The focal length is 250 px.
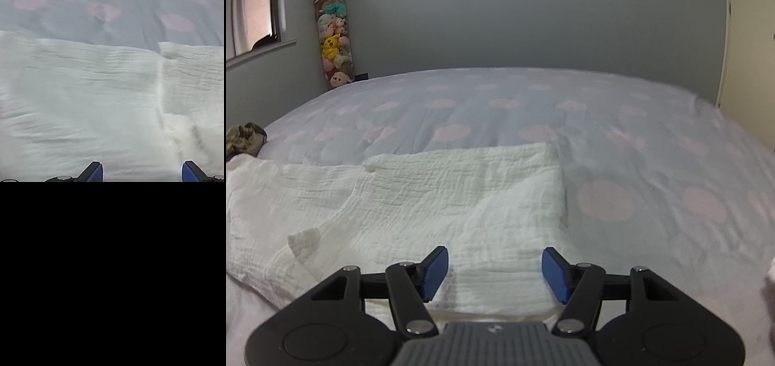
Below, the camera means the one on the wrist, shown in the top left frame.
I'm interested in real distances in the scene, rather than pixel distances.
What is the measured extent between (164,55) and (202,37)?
0.495 ft

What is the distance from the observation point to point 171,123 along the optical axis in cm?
25.5

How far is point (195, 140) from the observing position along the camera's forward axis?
9.39 inches

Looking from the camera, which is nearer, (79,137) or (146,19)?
(79,137)

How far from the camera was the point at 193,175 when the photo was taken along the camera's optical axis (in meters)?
0.104

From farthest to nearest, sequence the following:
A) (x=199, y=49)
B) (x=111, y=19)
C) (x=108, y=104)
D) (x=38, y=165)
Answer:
(x=111, y=19) > (x=199, y=49) > (x=108, y=104) > (x=38, y=165)

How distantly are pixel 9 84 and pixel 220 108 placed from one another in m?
0.244

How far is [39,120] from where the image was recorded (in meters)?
0.201

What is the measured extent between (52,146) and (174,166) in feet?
0.330

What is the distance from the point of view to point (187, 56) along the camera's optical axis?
0.317 meters

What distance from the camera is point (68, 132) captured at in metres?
0.198

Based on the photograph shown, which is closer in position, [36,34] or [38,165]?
[38,165]

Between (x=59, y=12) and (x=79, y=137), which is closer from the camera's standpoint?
(x=79, y=137)

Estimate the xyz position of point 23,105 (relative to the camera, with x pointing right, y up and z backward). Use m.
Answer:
(-0.078, -0.011, -0.208)

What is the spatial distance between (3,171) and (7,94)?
6.8 centimetres

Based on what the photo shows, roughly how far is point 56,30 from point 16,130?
219 millimetres

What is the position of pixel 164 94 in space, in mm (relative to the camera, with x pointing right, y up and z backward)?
(62, -4, -287)

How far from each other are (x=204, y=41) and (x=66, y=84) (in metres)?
0.265

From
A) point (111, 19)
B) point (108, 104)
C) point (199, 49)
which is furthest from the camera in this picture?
point (111, 19)

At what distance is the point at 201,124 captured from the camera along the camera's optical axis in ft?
0.868

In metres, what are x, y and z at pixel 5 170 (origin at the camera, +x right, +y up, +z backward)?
(-0.089, -0.063, -0.183)

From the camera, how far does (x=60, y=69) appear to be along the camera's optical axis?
27.6cm

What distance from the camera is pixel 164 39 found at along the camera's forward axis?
0.391 metres
